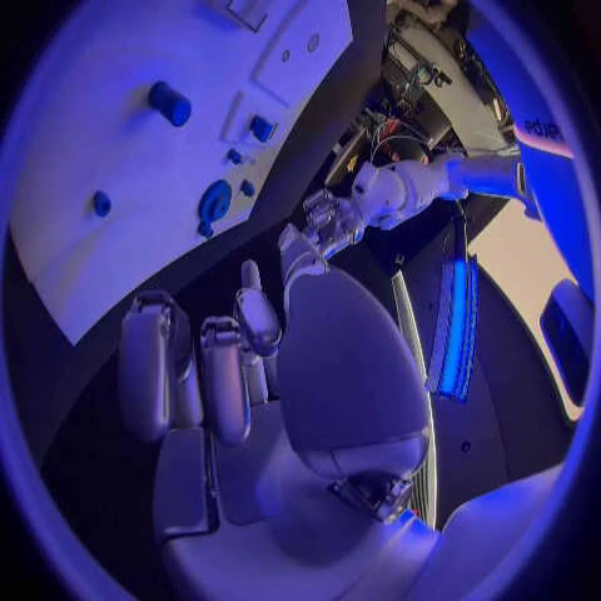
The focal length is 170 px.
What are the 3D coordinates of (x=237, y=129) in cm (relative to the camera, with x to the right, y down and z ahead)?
(-7.0, -16.4, 15.7)

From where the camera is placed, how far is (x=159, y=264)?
20.2 cm

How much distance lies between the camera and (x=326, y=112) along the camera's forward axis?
29.6 centimetres

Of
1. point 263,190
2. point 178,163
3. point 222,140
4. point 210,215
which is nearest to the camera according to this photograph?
point 178,163

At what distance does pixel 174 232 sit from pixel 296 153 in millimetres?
315

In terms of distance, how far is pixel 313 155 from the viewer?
18.15 inches

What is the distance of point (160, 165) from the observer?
107 millimetres

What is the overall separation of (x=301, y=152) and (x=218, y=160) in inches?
10.76

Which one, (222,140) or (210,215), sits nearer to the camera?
(222,140)

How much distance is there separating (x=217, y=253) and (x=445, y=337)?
0.649m

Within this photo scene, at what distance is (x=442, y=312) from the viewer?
39.8 centimetres

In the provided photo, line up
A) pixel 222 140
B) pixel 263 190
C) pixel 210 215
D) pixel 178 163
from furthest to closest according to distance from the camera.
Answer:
pixel 263 190, pixel 210 215, pixel 222 140, pixel 178 163

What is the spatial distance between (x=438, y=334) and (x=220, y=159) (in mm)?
605

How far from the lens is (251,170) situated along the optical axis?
0.263m

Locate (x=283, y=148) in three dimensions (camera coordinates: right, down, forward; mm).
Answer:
(-24, -247, 291)

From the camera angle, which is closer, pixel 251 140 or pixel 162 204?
pixel 162 204

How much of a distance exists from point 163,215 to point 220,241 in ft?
0.677

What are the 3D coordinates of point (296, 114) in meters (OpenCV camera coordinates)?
(0.001, -0.261, 0.229)

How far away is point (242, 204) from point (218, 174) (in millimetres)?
127

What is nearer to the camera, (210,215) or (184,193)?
(184,193)

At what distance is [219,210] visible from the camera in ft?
0.756

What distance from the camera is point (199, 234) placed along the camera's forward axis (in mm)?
257

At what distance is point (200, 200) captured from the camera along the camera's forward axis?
7.95 inches
